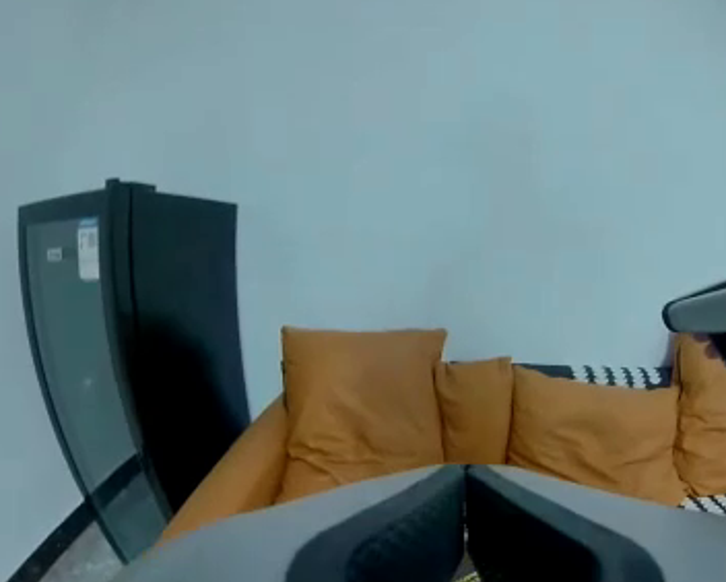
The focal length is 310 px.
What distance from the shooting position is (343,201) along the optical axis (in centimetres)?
78.6

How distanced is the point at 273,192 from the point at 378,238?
29.9cm

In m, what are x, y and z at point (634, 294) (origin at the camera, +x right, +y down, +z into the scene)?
(0.736, -0.003, 0.643)

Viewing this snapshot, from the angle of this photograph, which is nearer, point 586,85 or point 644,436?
point 644,436

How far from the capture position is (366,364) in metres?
0.650

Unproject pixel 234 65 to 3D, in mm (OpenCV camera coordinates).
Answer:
(-391, -615, 793)

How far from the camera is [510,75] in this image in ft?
2.136

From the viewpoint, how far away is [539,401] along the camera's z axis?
22.29 inches

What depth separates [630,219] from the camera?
0.622 meters

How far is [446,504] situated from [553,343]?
79.6 centimetres

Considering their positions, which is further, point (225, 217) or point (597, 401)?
point (225, 217)

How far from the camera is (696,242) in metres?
0.572

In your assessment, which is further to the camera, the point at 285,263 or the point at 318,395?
the point at 285,263

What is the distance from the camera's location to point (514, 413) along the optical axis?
0.585m

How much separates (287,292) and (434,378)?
17.36 inches

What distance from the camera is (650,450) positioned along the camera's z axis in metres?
0.482

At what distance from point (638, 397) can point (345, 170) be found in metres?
0.953

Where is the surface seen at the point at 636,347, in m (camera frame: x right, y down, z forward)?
(0.775, 0.160, 0.658)

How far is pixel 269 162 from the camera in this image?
81.1 cm

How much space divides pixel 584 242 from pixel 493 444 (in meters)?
0.564

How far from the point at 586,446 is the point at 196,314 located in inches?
35.73
